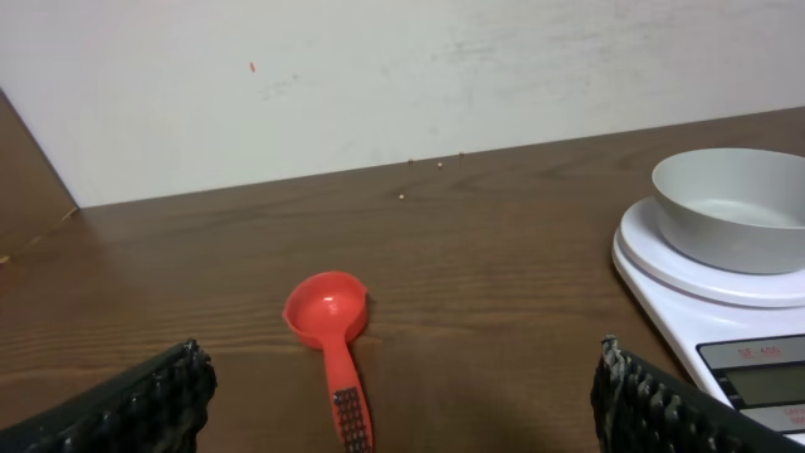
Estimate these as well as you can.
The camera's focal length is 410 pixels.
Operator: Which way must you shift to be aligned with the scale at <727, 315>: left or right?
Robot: right
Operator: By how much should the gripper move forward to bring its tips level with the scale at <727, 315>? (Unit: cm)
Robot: roughly 14.0 cm
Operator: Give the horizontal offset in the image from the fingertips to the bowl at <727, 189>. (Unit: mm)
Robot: right 262 mm
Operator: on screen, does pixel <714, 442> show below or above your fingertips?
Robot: below
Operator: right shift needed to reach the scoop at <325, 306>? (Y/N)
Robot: N
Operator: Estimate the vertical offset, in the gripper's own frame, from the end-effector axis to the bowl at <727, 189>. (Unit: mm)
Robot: down 45 mm
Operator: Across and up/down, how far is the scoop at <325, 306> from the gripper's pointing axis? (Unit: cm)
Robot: left 6.7 cm, down 13.6 cm
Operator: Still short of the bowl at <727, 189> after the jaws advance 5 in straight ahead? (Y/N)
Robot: Y
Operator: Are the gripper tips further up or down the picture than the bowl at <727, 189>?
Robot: down
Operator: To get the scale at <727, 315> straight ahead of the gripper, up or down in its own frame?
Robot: down
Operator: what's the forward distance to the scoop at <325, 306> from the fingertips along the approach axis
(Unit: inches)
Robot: roughly 8.0 in
